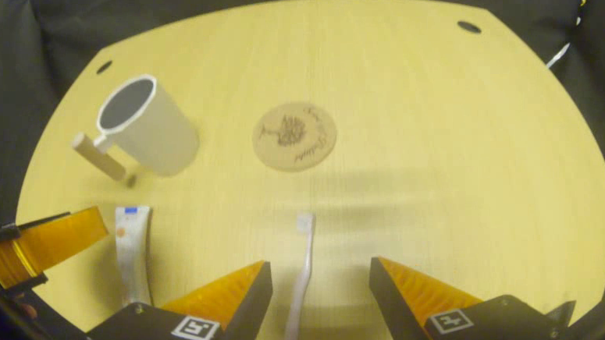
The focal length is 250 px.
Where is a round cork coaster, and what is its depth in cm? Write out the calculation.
Location: (296, 129)
Opposite edges: (253, 136), (336, 136)
Size in pixels = 336 - 253 = 83 px
Physical size ~ 9.5 cm
Depth = focal length * physical size / size in pixels = 250 * 9.5 / 83 = 28.6 cm
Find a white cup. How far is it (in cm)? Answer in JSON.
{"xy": [144, 125], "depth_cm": 18.9}
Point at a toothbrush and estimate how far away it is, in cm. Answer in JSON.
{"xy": [306, 218], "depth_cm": 23.1}
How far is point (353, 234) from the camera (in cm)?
21.9
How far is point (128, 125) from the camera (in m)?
0.175
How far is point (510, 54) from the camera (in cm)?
35.2
